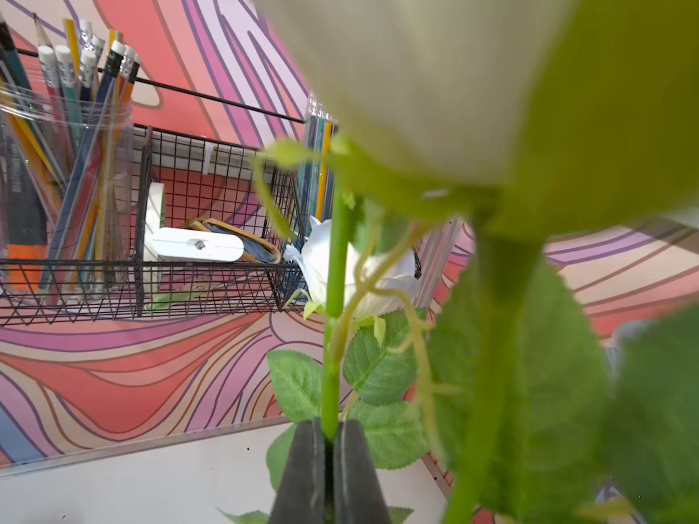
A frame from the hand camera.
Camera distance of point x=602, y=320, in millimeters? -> 386 mm
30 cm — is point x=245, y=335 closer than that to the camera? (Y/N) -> N
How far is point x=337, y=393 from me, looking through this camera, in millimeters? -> 89 mm
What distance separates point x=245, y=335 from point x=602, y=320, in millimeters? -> 462 mm
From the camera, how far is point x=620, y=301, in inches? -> 14.7 in
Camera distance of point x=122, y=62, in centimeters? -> 20.6 cm
